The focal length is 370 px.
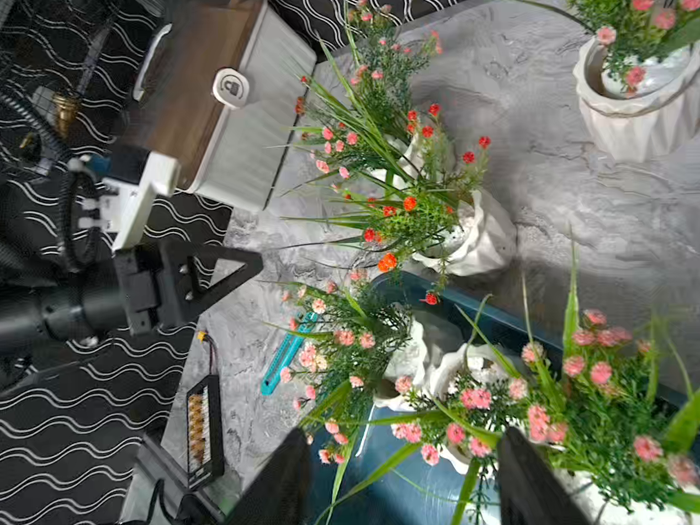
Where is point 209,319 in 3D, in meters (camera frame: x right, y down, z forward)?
(-0.244, 0.092, 0.721)

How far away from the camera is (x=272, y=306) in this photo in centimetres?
60.2

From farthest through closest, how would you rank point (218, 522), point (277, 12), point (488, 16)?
point (277, 12) → point (218, 522) → point (488, 16)

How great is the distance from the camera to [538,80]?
0.377 metres

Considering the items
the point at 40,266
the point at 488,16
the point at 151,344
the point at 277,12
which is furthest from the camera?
the point at 151,344

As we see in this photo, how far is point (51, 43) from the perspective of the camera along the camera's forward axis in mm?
624

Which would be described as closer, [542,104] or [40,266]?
[40,266]

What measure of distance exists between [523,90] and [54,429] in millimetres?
828

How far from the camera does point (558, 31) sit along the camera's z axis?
1.224 feet

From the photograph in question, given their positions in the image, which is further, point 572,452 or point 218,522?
point 218,522

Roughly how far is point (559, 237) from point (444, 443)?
216 millimetres

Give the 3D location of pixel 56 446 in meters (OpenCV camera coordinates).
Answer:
(-0.451, 0.266, 0.678)

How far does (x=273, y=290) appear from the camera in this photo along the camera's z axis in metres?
0.613

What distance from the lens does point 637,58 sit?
21.6cm

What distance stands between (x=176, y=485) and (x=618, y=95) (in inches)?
29.40

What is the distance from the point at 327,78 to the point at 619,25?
0.544 meters

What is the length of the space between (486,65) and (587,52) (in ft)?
0.587

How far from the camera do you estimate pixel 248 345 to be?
0.619m

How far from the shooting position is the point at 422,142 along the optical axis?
0.976ft

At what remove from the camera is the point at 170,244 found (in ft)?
1.088

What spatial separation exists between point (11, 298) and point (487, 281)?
15.39 inches

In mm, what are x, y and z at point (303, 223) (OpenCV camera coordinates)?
(-69, -60, 604)

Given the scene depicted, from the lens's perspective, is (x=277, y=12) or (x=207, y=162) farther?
(x=277, y=12)
